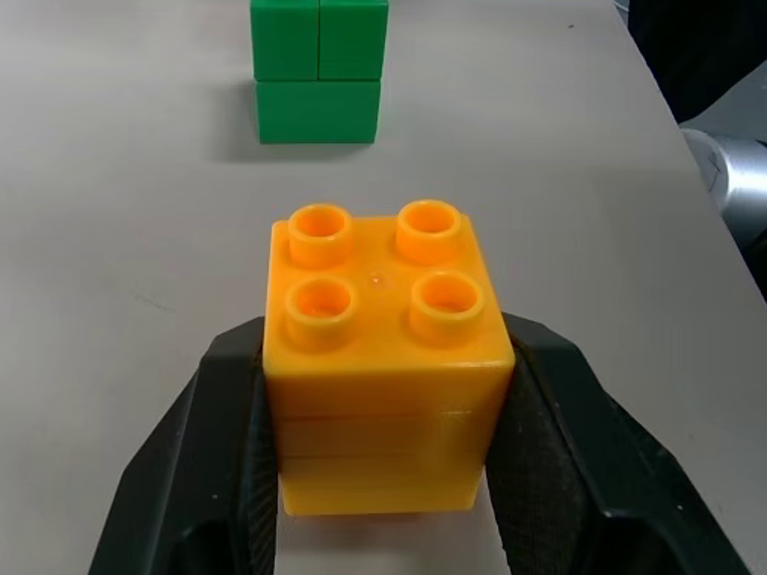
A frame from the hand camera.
(1) Figure out the length of the green cube at [322, 112].
A) 3.1 centimeters
B) 5.4 centimeters
Solution: A)
